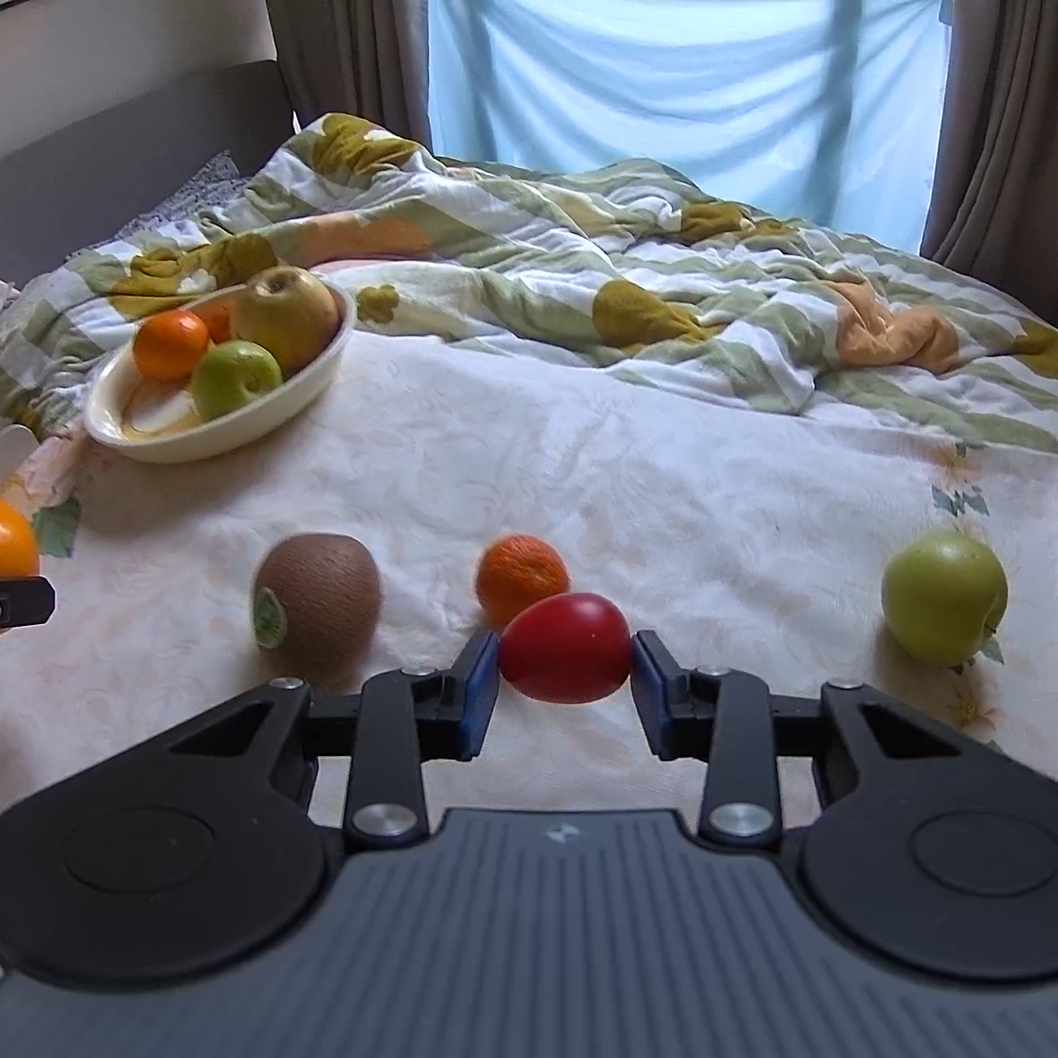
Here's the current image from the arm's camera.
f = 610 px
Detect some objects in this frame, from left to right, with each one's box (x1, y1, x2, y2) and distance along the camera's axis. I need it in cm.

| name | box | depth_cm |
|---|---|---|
| white oval bowl | [84, 283, 356, 463] | 33.3 |
| green apple | [190, 340, 282, 421] | 28.6 |
| green apple | [232, 265, 341, 377] | 32.9 |
| brown kiwi | [251, 534, 382, 688] | 19.9 |
| grey curtain | [267, 0, 430, 146] | 118.7 |
| green apple | [881, 529, 1008, 667] | 19.2 |

